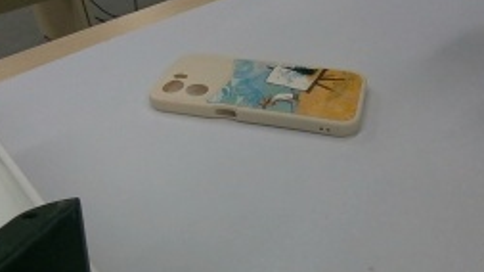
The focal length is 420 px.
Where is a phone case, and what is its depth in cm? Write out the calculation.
Location: (291, 96)
Endpoints: (155, 82), (362, 105)
Span in pixels = √((362 - 155)² + (105 - 82)²) = 208 px
Real span ≈ 16.9 cm
Depth = focal length · real span / span in pixels = 420 · 16.9 / 208 = 34.1 cm
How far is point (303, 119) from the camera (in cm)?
30.3
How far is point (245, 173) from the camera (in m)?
0.279
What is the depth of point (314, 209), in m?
0.253
